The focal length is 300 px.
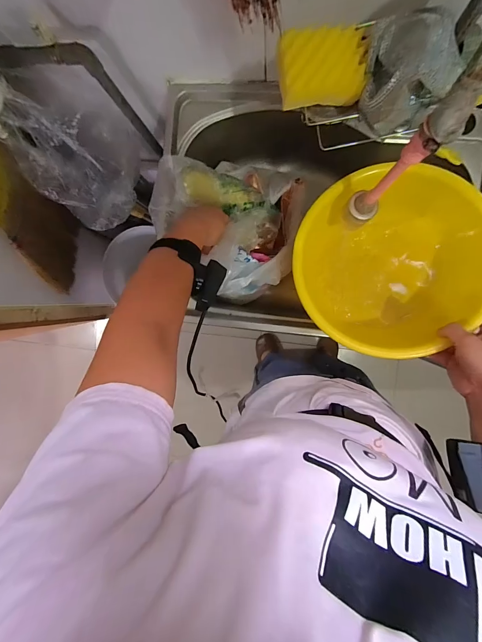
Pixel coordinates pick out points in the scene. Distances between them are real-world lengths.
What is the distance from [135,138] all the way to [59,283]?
511mm

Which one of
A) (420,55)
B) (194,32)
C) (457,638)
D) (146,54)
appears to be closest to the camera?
(457,638)

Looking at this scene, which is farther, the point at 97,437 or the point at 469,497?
the point at 469,497

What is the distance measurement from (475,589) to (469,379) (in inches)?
9.80

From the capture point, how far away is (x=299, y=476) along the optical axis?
0.726 ft

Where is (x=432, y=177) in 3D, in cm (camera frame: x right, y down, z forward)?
(28.6, -21.4, 44.9)

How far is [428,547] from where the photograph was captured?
0.204 metres

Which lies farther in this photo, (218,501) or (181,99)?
(181,99)

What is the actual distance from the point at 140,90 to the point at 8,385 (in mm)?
1643

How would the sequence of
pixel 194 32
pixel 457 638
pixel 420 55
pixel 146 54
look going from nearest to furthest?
pixel 457 638 < pixel 420 55 < pixel 194 32 < pixel 146 54

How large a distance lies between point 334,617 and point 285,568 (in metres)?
0.034

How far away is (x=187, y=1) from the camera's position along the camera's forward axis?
38.8 centimetres

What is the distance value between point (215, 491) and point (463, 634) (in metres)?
0.158

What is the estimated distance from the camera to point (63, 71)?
1.722ft

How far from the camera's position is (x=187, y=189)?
0.493 m

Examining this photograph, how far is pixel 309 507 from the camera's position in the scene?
20.7cm

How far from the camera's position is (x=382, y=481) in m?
0.238

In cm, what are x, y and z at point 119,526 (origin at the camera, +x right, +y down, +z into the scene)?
(-6.8, 11.5, 16.9)

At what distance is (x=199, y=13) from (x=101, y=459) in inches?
21.28

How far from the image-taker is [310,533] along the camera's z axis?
0.640 ft

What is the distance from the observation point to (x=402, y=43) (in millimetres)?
309

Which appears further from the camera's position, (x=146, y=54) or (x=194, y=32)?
(x=146, y=54)

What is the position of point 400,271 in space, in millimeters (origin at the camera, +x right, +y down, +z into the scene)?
(275, -85, 519)
